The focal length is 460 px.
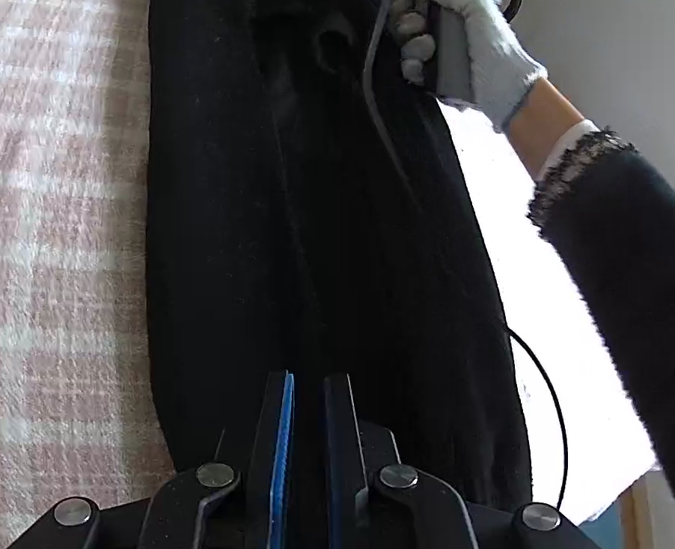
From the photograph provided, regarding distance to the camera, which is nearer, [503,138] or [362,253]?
[362,253]

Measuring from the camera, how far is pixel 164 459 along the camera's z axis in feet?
0.604

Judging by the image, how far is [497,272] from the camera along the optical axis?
1.270 feet

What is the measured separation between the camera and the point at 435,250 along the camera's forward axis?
0.286 m

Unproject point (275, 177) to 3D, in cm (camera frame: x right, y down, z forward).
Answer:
(-3.6, -5.6, 26.4)

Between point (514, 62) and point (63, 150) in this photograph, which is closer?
point (63, 150)

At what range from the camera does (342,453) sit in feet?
0.281

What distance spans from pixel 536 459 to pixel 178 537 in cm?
33.0

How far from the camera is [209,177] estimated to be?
0.791ft

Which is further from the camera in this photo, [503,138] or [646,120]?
[646,120]

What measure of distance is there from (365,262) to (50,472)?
0.206 metres

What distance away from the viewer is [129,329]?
0.203 m

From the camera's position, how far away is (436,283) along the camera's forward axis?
0.902 ft

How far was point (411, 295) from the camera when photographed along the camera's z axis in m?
0.267

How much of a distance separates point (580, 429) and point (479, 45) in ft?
1.127

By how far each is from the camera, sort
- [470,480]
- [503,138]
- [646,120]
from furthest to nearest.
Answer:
[646,120]
[503,138]
[470,480]

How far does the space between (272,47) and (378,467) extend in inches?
12.45

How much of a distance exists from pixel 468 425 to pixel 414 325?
6.6 cm

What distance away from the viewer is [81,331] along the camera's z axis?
19.1 centimetres

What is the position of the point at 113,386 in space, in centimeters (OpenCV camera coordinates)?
(-10.1, 5.1, 18.8)

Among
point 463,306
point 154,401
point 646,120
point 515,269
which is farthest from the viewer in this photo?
point 646,120

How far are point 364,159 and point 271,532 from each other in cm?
26.9

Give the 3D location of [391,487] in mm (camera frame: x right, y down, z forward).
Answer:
(10, 37, 74)
